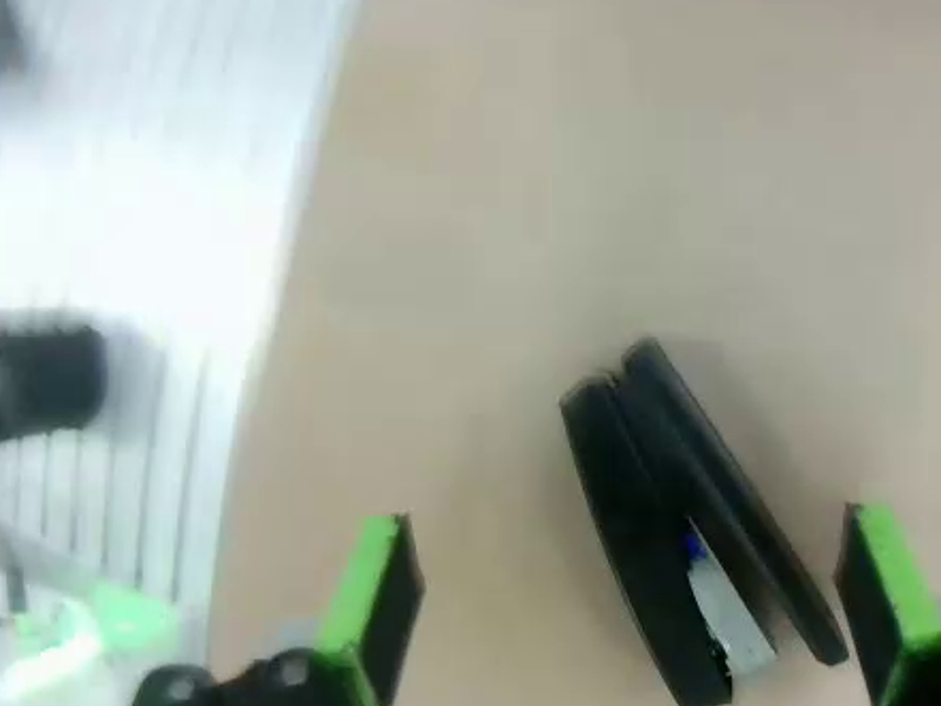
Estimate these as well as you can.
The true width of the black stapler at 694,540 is 48 millimetres.
